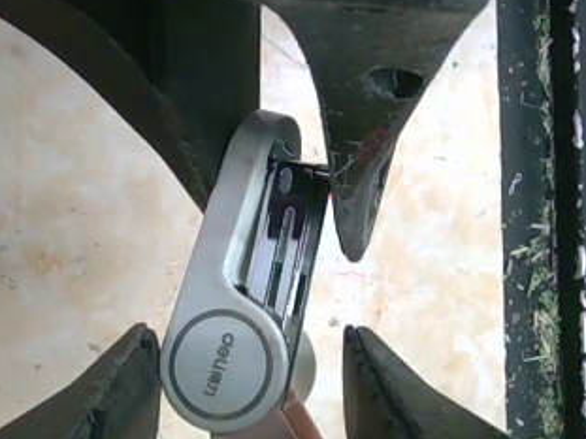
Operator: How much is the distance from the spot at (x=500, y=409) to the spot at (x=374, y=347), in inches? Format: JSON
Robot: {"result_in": 9.8}
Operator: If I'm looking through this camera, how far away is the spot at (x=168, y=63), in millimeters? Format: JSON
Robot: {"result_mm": 114}
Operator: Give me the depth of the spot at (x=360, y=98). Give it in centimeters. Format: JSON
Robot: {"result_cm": 10.1}
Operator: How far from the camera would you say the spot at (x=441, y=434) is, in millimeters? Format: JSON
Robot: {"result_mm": 84}
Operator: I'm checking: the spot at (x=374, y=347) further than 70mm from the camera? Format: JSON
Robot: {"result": true}
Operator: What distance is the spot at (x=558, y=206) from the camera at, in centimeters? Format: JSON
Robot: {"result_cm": 37.6}
